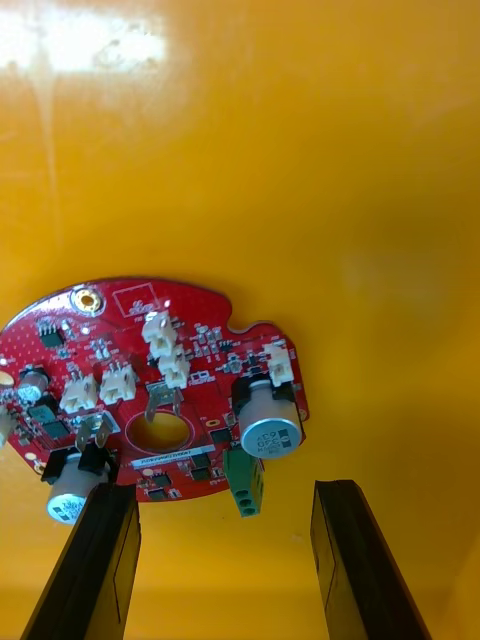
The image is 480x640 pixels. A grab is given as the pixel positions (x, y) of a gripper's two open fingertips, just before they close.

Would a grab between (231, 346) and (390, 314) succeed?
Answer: No

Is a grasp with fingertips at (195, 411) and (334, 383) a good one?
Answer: Yes

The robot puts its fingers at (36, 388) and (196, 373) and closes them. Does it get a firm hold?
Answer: No

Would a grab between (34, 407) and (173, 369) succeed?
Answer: No

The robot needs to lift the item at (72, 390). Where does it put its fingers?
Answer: [[73, 345], [123, 420]]

